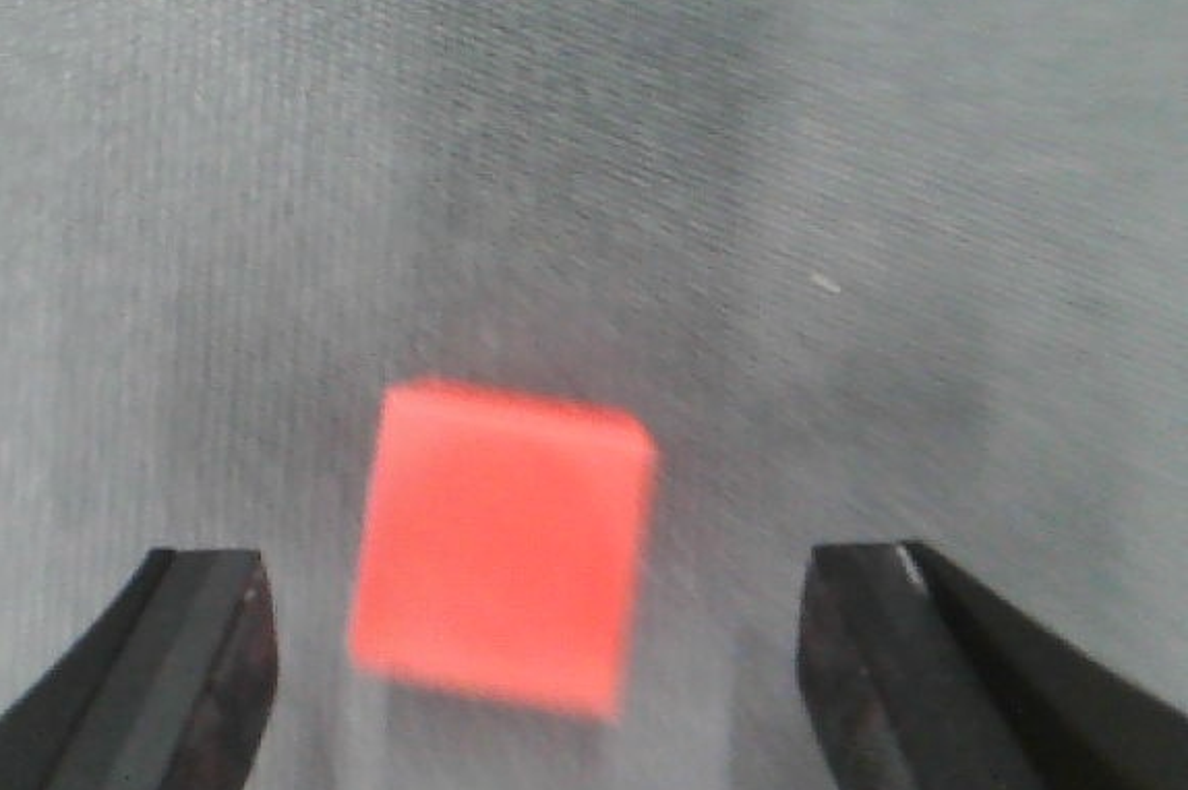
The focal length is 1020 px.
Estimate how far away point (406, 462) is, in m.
0.123
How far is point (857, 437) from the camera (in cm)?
15.5
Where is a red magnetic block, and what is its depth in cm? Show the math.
Pixel: (510, 501)
Edge pixels: (366, 525), (638, 566)
Span in pixels = √((638 - 366)² + (566 - 525)²) = 275 px
True span ≈ 3.3 cm
Distance from the camera = focal length × true span / span in pixels = 1020 × 3.3 / 275 = 12.2 cm
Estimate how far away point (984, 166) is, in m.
0.154
